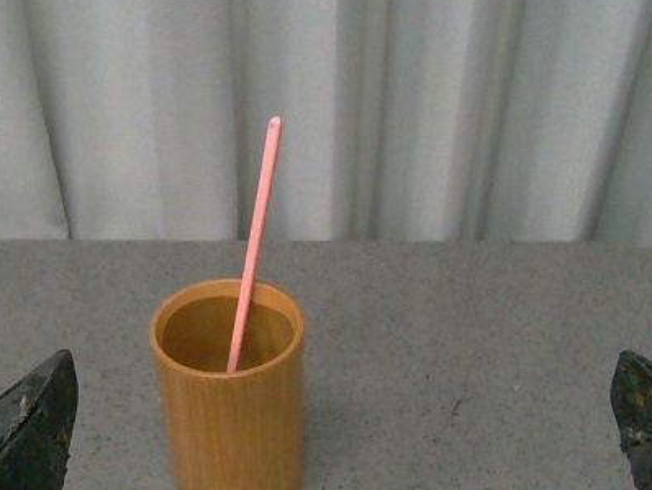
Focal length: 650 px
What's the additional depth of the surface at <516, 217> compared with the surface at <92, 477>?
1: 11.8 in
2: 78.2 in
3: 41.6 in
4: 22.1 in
1: 11.8 in
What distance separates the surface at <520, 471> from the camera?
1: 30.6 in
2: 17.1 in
2: 17.1 in
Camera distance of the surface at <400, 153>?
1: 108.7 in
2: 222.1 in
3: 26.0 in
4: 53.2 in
3: 26.0 in
